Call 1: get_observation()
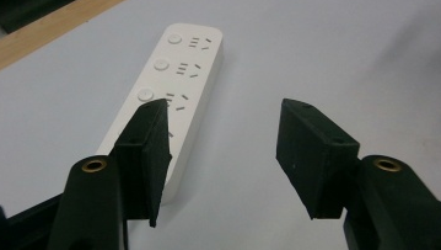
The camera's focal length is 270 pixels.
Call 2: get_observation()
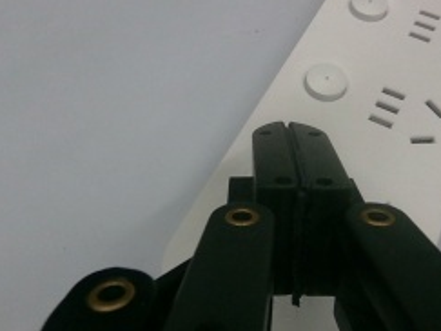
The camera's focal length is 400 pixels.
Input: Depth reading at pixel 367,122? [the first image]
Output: 0.271 m
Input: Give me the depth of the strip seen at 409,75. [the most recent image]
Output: 0.133 m
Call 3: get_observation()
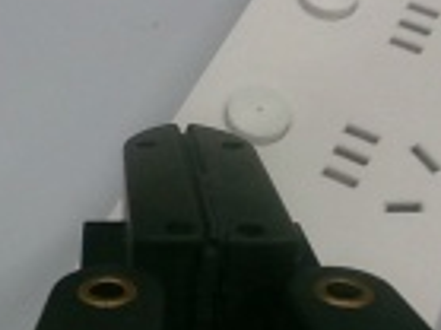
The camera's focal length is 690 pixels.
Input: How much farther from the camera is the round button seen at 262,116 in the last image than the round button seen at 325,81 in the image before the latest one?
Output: 0.026 m
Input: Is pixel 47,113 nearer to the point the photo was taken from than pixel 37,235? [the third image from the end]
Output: no
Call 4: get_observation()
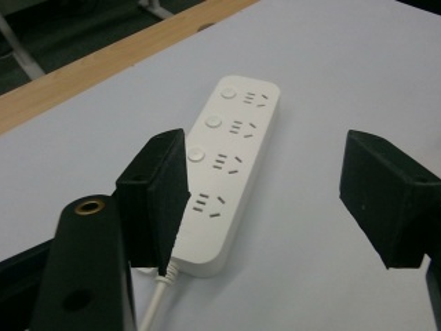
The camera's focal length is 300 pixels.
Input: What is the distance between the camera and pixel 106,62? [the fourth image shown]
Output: 0.433 m
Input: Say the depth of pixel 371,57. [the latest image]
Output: 0.381 m
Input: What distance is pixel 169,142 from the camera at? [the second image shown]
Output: 0.166 m
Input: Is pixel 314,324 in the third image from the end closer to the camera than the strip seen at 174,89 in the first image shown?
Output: yes
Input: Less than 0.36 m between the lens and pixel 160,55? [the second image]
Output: yes
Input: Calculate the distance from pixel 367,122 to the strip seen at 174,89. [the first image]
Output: 0.192 m
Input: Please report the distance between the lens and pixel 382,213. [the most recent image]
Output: 0.082 m
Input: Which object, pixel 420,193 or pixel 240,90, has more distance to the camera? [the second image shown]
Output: pixel 240,90
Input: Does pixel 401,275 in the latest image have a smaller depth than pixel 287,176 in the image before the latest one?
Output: no
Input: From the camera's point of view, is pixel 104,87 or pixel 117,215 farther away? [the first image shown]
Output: pixel 104,87
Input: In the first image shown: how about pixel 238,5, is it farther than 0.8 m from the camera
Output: no
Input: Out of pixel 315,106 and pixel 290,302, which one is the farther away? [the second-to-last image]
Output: pixel 315,106
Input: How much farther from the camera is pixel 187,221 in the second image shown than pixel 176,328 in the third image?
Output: 0.029 m
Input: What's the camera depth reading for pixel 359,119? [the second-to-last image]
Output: 0.161 m
